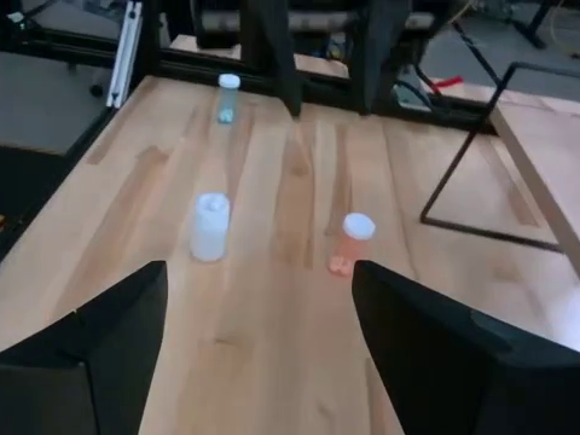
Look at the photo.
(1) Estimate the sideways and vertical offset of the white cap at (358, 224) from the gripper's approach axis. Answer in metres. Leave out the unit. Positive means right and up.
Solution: 0.094, -0.068
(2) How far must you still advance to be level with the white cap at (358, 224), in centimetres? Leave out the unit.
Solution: 21.4
